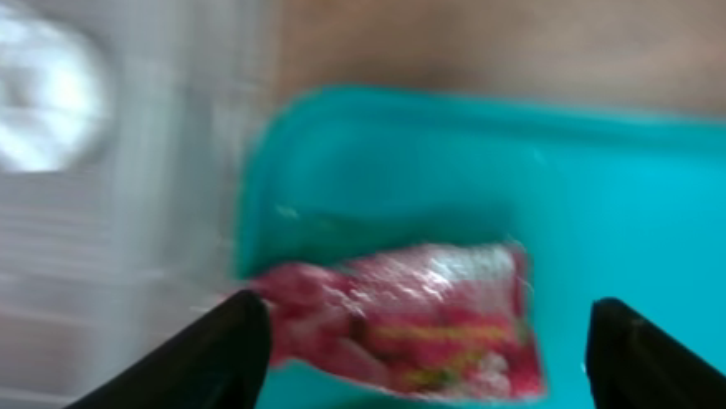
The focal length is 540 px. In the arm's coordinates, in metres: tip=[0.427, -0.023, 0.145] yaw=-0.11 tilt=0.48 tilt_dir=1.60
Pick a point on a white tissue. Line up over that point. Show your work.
White tissue: pixel (4, 85)
Where the gripper would land: (450, 210)
Error right in the image ≈ -0.170 m
Error up in the image ≈ 0.051 m
Image right, in the arm's axes = (cos(yaw), sin(yaw)) = (cos(-0.11), sin(-0.11)) = (0.994, -0.110)
Image up, in the arm's axes = (-sin(yaw), cos(yaw)) = (0.110, 0.994)
Move = error right * image right + error up * image up = -0.170 * (0.994, -0.110) + 0.051 * (0.110, 0.994) = (-0.163, 0.069) m
Goal = tip + move = (0.427, -0.023) + (-0.163, 0.069) = (0.264, 0.046) m
Distance to move = sqrt((-0.163)^2 + 0.069^2) = 0.177 m
Lined up already (within 0.02 m)? 0.177 >= 0.02, so no
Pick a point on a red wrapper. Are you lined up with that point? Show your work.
Red wrapper: pixel (404, 320)
Where the gripper would land: (450, 210)
Error right in the image ≈ -0.018 m
Error up in the image ≈ -0.044 m
Image right, in the arm's axes = (cos(yaw), sin(yaw)) = (cos(-0.11), sin(-0.11)) = (0.994, -0.110)
Image up, in the arm's axes = (-sin(yaw), cos(yaw)) = (0.110, 0.994)
Move = error right * image right + error up * image up = -0.018 * (0.994, -0.110) + (-0.044) * (0.110, 0.994) = (-0.023, -0.042) m
Goal = tip + move = (0.427, -0.023) + (-0.023, -0.042) = (0.404, -0.065) m
Distance to move = sqrt((-0.023)^2 + (-0.042)^2) = 0.048 m
Lined up (within 0.02 m)? 0.048 >= 0.02, so no
